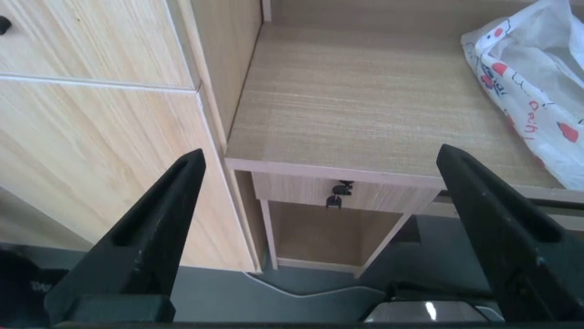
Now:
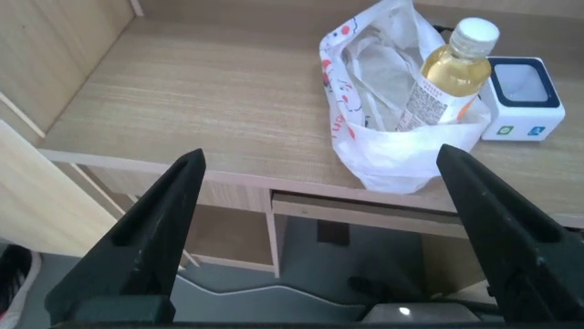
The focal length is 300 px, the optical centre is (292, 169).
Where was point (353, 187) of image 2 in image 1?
[550, 187]
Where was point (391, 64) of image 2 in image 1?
[539, 64]
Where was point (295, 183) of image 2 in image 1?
hidden
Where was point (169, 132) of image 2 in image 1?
[350, 138]
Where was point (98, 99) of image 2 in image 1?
[263, 106]
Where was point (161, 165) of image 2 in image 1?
[355, 172]
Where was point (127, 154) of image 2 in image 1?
[319, 162]
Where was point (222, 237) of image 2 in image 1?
[304, 239]
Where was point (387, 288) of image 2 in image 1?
[466, 285]
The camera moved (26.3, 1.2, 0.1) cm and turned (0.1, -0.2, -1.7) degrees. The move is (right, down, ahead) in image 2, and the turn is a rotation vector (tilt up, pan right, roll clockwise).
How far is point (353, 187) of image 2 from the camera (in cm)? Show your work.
Same point in image 1: (550, 187)
Lens distortion: small
Corrected for the turn = (550, 187) rotated by (-0.1, 0.2, 1.7) degrees = (551, 195)
Disparity in x = 551 − 353 = 198 px
Pixels from centre = 551 − 292 = 259 px
Depth = (focal length × move right − pixels from centre × move ahead) ÷ disparity = (300 × 26.3 − 259 × 0.1) ÷ 198 = (7890 − 25.9) ÷ 198 = 7864.1 ÷ 198 = 39.7 cm
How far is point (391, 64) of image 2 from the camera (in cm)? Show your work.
Same point in image 1: (539, 64)
Lens distortion: small
Corrected for the turn = (539, 64) rotated by (-0.1, 0.2, 1.7) degrees = (544, 72)
Disparity in x = 544 − 391 = 153 px
Pixels from centre = 544 − 292 = 252 px
Depth = (focal length × move right − pixels from centre × move ahead) ÷ disparity = (300 × 26.3 − 252 × 0.1) ÷ 153 = (7890 − 25.2) ÷ 153 = 7864.8 ÷ 153 = 51.4 cm
